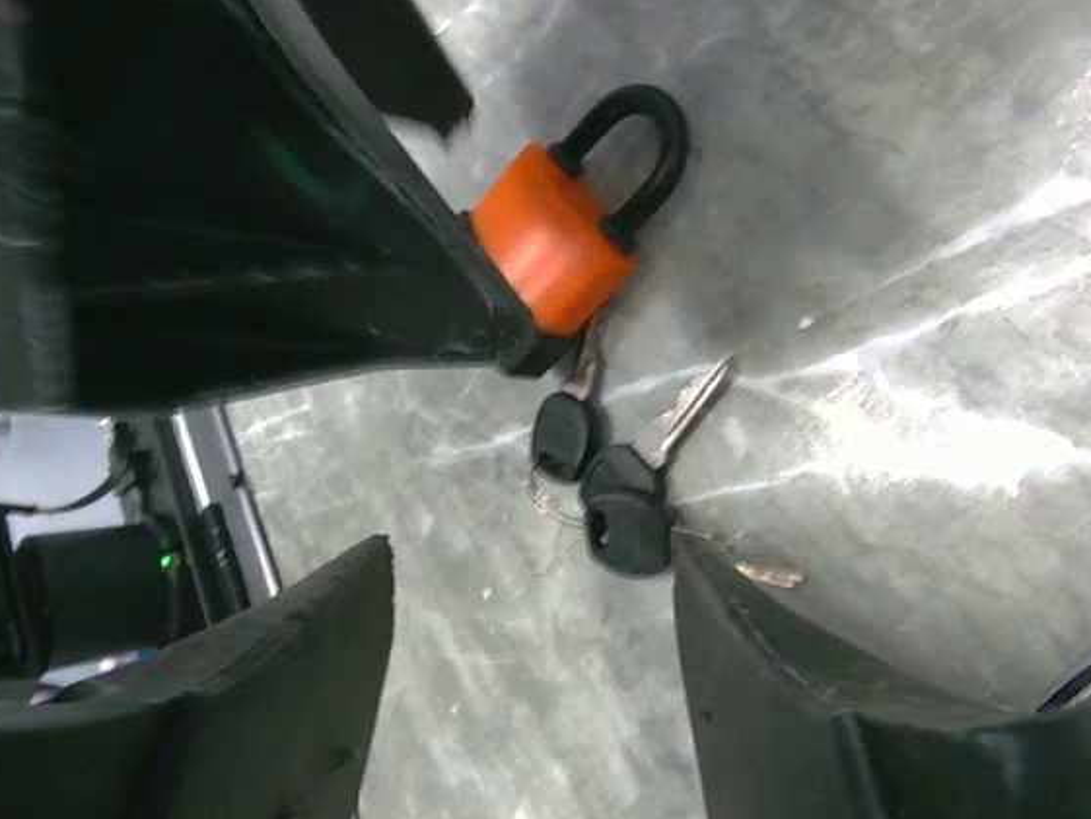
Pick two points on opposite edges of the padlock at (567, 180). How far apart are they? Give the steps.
Actual size ≈ 3.6 cm
Endpoints: (529, 145), (634, 241)
Size in the image = sqrt((634 - 529)^2 + (241 - 145)^2) = 142 px
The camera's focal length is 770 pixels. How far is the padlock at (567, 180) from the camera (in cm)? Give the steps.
Distance = focal length * actual size / size in the image = 770 * 3.6 / 142 = 19.5 cm
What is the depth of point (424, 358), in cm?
14.1
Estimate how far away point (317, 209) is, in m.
0.110
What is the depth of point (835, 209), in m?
0.155
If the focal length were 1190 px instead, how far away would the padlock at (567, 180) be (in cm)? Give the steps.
Distance = focal length * actual size / size in the image = 1190 * 3.6 / 142 = 30.2 cm
